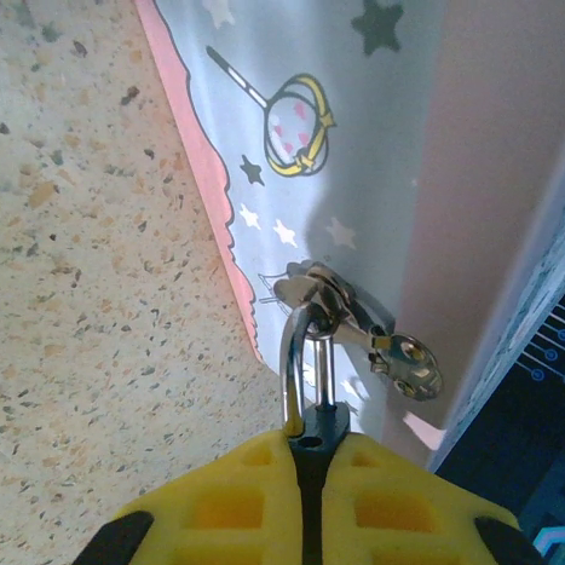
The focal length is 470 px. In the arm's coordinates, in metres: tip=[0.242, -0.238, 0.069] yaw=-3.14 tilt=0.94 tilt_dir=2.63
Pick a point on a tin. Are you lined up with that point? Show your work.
Tin: pixel (403, 145)
Where the gripper would land, going straight down: (131, 309)
Gap right in the picture ≈ 0.020 m
Gap up in the picture ≈ 0.062 m
Picture right, in the arm's axes = (cos(yaw), sin(yaw)) = (cos(-3.14), sin(-3.14)) = (-1.000, -0.002)
Picture up, in the arm's axes = (-sin(yaw), cos(yaw)) = (0.002, -1.000)
Move = gap right · picture right + gap up · picture up = 0.020 · (-1.000, -0.002) + 0.062 · (0.002, -1.000) = (-0.020, -0.062) m
Goal = tip + move = (0.242, -0.238) + (-0.020, -0.062) = (0.222, -0.300) m
Length of the move = √((-0.020)² + (-0.062)²) = 0.065 m
Lined up (within 0.02 m)? 0.065 ≥ 0.02, so no
